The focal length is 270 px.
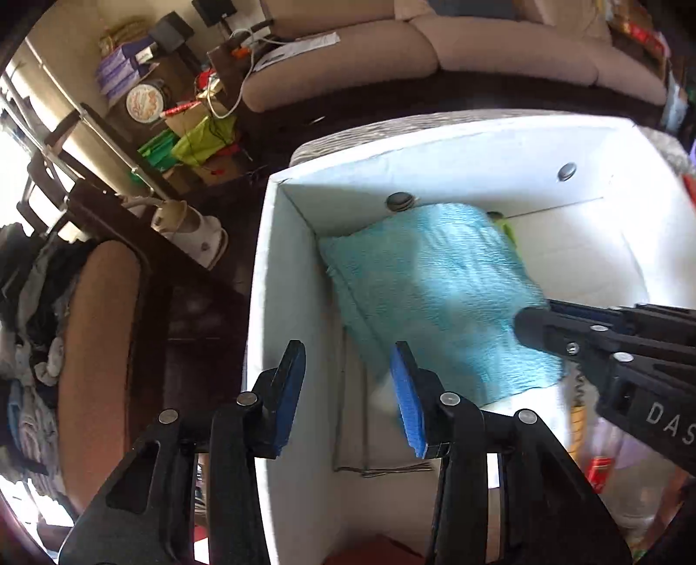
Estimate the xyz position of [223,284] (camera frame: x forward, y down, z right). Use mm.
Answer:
(819, 13, -400)

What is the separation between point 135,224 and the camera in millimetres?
511

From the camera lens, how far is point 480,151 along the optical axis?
138 mm

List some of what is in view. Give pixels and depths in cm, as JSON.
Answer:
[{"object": "white box", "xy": [278, 304], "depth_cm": 13.7}, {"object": "teal towel", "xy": [440, 286], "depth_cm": 14.3}]

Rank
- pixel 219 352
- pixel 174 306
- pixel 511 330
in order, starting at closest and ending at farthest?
pixel 511 330
pixel 174 306
pixel 219 352

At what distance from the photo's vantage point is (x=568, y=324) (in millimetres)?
69

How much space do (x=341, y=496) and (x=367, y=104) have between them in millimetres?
905

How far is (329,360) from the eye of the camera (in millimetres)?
186

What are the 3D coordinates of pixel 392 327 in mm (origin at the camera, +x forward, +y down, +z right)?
(150, 27, 26)

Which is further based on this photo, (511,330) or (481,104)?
(481,104)

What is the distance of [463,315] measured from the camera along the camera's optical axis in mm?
132

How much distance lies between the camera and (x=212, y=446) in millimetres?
53

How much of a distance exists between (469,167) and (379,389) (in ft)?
0.54

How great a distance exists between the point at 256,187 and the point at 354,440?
41.22 inches

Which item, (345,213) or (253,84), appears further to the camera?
(253,84)

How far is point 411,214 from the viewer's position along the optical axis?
0.17m

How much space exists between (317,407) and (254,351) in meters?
0.07

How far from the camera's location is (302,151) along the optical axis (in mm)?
337
